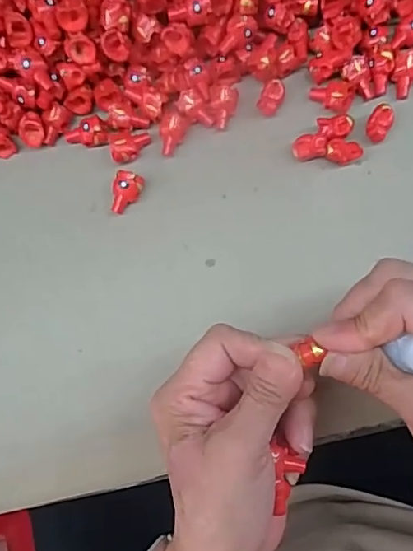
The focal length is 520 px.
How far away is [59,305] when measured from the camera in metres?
0.32

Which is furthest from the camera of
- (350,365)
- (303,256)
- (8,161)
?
(8,161)

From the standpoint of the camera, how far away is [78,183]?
338 mm

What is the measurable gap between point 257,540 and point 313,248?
165 mm

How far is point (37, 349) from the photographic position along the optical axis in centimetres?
32.1

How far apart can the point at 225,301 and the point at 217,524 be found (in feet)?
0.44

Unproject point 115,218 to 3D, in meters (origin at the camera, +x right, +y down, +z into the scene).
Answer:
(-0.054, -0.032, 0.330)

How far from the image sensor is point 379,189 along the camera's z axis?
0.31m

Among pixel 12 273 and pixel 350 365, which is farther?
pixel 12 273

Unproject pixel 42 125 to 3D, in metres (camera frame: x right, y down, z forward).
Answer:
(-0.098, -0.089, 0.337)

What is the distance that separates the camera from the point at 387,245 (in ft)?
0.99

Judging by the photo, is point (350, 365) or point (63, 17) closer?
point (350, 365)

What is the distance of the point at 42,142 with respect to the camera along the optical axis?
340 mm

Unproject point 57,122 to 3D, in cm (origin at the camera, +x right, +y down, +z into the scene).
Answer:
(-9.0, -9.2, 33.9)

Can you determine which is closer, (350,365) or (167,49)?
(350,365)

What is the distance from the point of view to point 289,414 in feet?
0.82

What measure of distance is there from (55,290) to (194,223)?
0.308ft

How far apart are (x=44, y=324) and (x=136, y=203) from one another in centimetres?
9.3

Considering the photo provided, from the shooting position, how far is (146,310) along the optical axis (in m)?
0.32

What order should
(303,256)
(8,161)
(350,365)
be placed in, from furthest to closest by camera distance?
(8,161)
(303,256)
(350,365)

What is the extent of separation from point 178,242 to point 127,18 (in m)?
0.13

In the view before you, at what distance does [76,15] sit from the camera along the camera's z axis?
318 mm

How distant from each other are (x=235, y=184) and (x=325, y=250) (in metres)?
0.07
